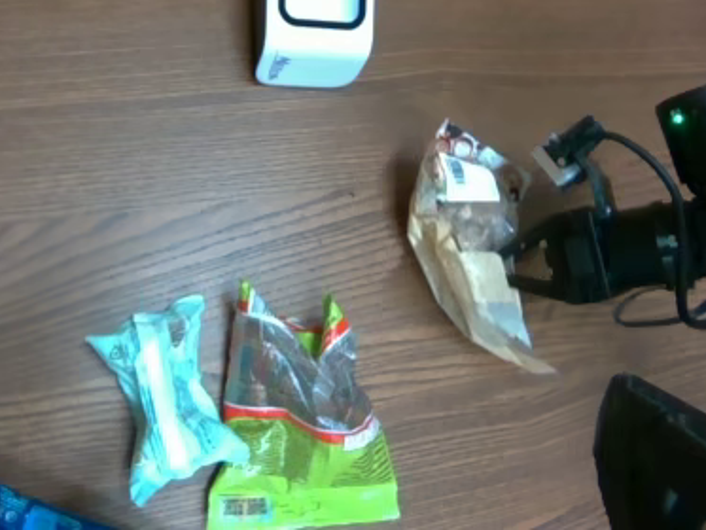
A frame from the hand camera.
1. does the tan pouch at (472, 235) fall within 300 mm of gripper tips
No.
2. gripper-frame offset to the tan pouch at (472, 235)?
164 mm to the right, 173 mm down and 350 mm forward.
